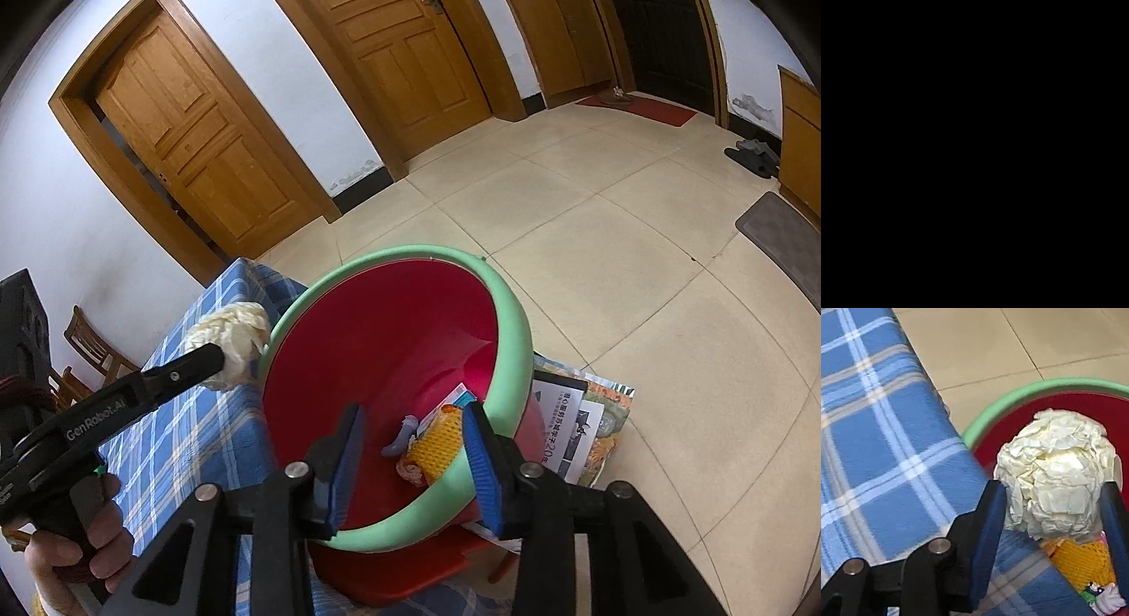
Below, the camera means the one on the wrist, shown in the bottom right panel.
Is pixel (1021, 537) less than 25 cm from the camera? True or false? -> True.
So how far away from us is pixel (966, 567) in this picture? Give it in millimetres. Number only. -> 78
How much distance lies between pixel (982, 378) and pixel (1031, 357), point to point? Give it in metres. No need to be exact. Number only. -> 0.21
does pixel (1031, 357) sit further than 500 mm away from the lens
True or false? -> True.
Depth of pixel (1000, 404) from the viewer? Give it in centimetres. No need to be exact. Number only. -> 23
